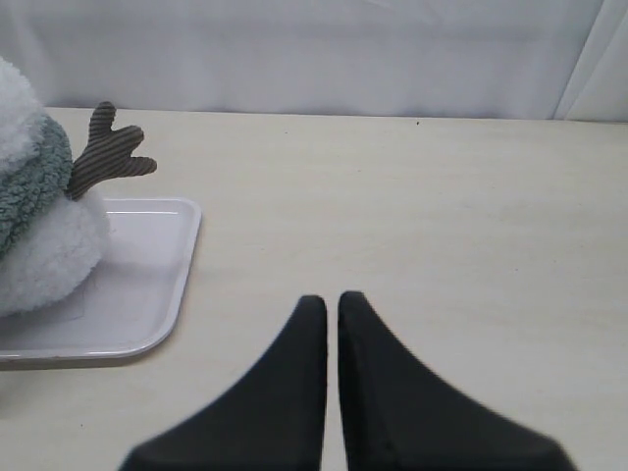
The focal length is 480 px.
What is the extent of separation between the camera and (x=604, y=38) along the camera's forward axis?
65.6cm

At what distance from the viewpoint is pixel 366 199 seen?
1.750 feet

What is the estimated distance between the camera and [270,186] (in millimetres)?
552

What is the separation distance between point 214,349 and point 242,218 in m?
0.171

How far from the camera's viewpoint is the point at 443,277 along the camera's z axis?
429 millimetres

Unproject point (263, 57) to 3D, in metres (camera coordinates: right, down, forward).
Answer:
(-0.071, -0.229, 0.698)

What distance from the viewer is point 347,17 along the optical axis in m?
0.657

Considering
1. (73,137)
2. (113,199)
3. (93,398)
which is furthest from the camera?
(73,137)

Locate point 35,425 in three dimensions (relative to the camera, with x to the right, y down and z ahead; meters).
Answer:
(-0.174, 0.131, 0.306)

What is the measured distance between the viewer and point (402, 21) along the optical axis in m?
0.656

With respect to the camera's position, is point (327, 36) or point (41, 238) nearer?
point (41, 238)

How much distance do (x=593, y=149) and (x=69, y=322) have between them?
25.69 inches

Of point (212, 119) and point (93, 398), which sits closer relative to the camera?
point (93, 398)

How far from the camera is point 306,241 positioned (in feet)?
1.533

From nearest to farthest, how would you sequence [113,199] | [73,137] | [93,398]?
[93,398]
[113,199]
[73,137]

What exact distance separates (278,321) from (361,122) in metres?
0.414

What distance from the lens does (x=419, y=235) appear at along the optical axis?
481 mm

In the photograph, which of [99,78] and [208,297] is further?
[99,78]

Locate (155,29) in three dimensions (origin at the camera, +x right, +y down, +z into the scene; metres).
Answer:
(-0.221, -0.262, 0.684)

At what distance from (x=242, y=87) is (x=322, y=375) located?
0.685 meters

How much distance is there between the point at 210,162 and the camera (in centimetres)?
59.9

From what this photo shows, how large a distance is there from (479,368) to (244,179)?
33.1 centimetres

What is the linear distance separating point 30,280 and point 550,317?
15.43 inches
